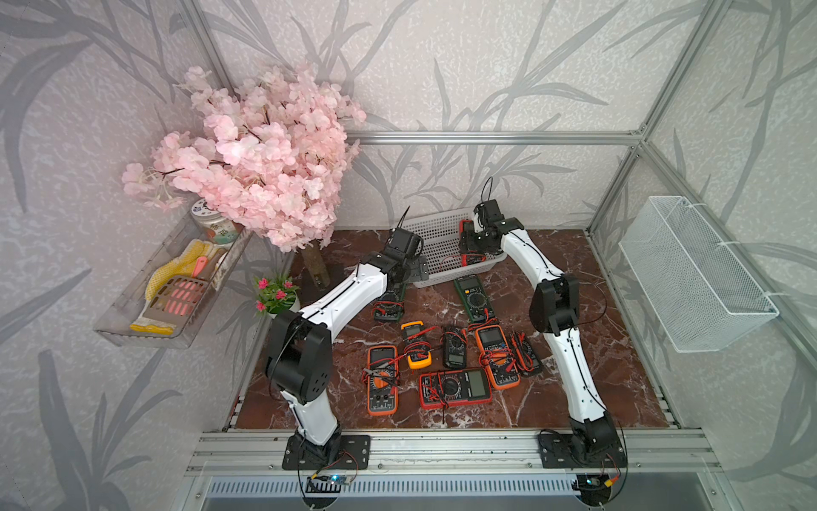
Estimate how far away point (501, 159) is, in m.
1.051
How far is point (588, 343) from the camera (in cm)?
93.4
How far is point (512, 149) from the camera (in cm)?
102.3
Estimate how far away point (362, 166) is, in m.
1.061
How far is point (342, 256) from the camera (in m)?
1.153
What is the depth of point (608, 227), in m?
1.190
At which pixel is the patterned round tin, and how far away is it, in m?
(226, 232), 0.737 m
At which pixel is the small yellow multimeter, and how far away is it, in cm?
(420, 357), 85.8 cm
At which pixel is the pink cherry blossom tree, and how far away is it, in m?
(269, 152), 0.533 m
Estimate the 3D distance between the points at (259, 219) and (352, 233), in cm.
56.7
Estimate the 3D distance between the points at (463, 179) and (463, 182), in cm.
1.4
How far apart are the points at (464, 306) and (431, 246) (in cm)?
27.9
